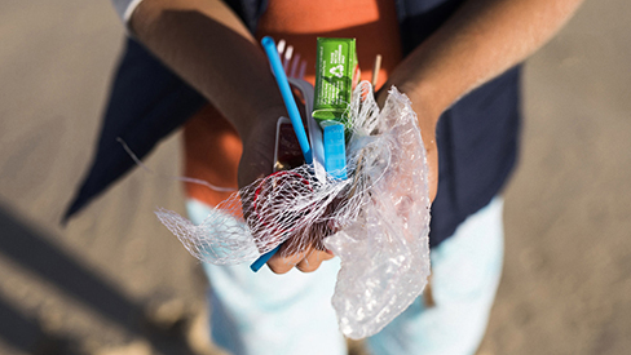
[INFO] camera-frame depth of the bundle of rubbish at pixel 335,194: 52.3cm
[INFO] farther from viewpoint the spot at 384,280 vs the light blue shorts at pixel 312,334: the light blue shorts at pixel 312,334
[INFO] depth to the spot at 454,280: 76.2cm
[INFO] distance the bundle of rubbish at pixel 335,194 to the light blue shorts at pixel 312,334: 31.0cm
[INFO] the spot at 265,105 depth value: 56.5cm
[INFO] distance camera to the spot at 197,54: 60.7cm
